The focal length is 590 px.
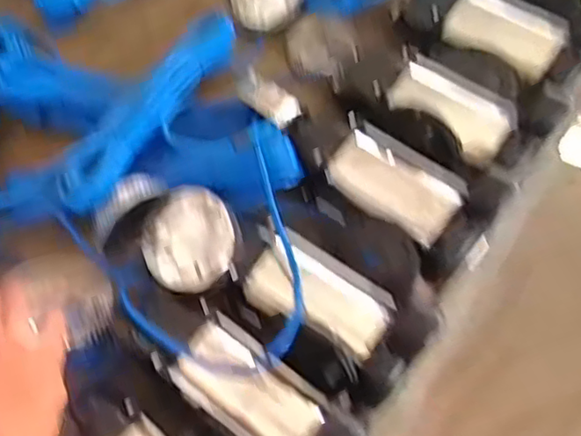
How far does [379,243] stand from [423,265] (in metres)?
0.051

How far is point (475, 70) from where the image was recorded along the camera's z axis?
33.94 inches

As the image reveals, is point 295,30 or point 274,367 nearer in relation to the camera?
point 274,367

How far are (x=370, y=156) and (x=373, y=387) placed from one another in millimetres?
263

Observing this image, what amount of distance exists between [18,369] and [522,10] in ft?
2.535

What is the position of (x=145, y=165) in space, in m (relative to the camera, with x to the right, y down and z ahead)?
(-0.173, -0.062, 0.681)

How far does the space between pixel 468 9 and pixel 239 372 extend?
58.4 centimetres

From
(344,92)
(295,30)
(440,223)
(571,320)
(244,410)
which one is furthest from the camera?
(571,320)

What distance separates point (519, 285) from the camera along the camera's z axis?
64.40 inches

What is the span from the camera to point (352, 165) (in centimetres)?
71.8

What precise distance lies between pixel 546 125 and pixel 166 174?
0.423m

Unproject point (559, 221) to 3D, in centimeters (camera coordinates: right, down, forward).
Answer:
(71.1, 0.4, 180.2)

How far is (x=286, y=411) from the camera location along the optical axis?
22.90 inches

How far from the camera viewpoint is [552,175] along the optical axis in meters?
1.803

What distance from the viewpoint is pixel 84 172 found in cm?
61.3

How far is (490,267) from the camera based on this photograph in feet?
5.392

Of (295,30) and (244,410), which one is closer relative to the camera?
(244,410)

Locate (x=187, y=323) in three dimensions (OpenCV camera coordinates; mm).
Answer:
(-107, 108, 605)

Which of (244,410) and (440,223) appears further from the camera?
(440,223)

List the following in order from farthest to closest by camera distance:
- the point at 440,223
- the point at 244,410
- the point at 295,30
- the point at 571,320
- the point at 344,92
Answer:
the point at 571,320 → the point at 295,30 → the point at 344,92 → the point at 440,223 → the point at 244,410

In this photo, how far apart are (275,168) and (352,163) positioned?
3.50 inches

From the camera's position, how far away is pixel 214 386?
1.892ft

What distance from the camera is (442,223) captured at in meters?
0.686
